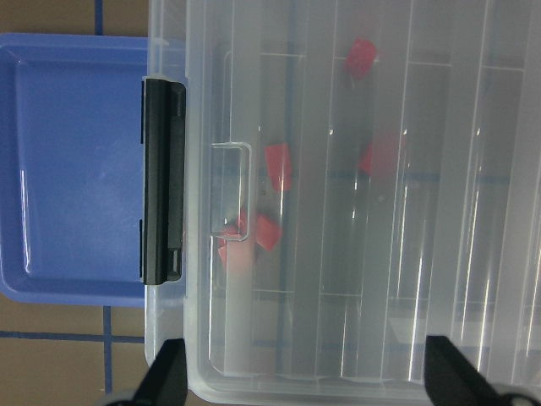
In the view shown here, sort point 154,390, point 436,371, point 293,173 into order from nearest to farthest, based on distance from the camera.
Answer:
point 154,390
point 436,371
point 293,173

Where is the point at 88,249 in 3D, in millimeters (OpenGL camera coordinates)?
(-242, -59, -514)

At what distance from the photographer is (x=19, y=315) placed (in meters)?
0.53

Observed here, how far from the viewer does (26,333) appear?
53.6 centimetres

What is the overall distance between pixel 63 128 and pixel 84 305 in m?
0.23

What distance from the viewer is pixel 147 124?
0.32 m

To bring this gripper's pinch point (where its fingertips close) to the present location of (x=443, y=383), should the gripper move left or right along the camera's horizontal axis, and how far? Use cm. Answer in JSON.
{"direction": "right", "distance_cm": 4.4}

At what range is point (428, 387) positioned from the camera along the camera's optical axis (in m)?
0.14

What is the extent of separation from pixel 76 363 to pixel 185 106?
0.42 metres

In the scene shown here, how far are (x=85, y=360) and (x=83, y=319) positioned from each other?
61 mm

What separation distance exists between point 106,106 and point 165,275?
0.26 metres

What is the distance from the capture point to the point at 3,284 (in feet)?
1.63

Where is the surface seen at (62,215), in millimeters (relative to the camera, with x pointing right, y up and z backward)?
(-273, -14, -507)

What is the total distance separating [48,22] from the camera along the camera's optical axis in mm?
475

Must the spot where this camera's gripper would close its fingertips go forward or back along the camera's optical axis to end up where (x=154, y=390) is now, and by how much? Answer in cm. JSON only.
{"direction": "back", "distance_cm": 4.9}

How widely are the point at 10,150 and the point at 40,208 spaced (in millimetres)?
80

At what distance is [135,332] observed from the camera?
532mm

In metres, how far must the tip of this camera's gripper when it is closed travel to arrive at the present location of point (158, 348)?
0.23

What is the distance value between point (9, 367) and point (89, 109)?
377mm

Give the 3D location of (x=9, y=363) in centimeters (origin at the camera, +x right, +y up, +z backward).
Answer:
(-36.7, -22.1, -54.3)

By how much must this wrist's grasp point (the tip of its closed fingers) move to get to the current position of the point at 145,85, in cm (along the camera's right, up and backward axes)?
(-11.6, 15.4, -15.9)

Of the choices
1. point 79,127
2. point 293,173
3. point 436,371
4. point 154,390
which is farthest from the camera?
point 79,127

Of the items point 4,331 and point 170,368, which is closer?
point 170,368

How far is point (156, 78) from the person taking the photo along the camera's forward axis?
31.7 centimetres

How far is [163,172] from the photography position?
0.33 metres

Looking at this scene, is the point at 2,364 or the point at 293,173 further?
the point at 2,364

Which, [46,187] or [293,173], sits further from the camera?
[46,187]
